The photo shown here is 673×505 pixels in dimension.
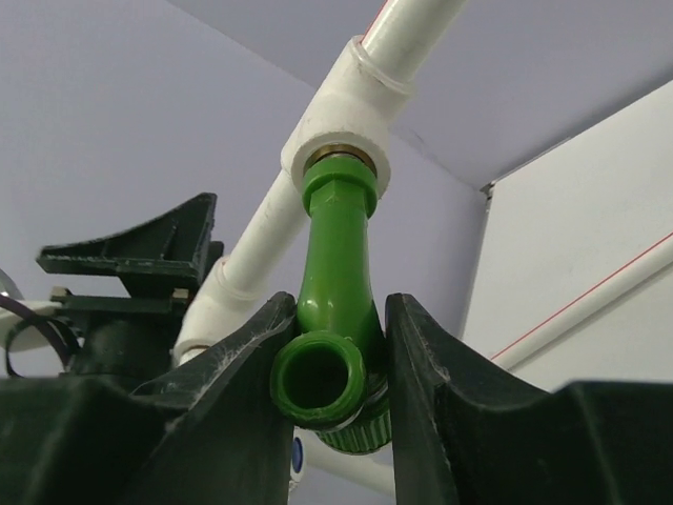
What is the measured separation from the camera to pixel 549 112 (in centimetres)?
67.3

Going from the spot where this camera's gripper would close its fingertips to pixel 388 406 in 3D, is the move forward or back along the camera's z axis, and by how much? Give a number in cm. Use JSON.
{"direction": "back", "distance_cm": 3.8}

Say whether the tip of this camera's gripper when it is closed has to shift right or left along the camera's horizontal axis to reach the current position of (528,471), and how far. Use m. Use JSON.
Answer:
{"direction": "right", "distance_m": 0.017}

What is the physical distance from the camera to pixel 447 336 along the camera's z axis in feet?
0.341

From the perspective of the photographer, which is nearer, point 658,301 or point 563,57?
point 658,301

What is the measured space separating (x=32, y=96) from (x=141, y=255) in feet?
1.495

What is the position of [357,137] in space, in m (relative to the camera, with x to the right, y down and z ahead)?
(0.007, -0.041, 0.161)

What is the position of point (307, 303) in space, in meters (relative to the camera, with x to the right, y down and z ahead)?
(-0.008, 0.014, 0.121)

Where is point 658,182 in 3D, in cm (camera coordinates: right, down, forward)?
(36.8, -8.0, 50.0)

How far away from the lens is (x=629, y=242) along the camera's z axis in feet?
1.638

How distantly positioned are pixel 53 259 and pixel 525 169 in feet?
2.304

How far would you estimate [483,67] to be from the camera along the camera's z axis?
643 mm

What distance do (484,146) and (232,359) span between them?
0.778 meters

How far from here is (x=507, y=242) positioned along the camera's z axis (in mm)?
714

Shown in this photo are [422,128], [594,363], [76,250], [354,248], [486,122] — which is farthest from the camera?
[422,128]

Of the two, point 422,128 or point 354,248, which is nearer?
point 354,248

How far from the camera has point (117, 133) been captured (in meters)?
0.637

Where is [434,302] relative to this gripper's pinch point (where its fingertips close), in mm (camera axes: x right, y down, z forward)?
(166, 68, 627)

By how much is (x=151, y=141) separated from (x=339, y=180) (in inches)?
22.84

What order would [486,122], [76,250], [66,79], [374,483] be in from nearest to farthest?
1. [76,250]
2. [374,483]
3. [66,79]
4. [486,122]

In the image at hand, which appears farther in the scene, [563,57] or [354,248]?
[563,57]

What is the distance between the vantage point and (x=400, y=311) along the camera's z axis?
12.3 centimetres

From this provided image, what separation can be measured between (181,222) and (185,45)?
0.514 m

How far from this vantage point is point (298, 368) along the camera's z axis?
0.107m

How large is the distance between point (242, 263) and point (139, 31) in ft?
2.015

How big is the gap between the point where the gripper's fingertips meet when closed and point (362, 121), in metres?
0.068

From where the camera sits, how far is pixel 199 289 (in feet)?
0.929
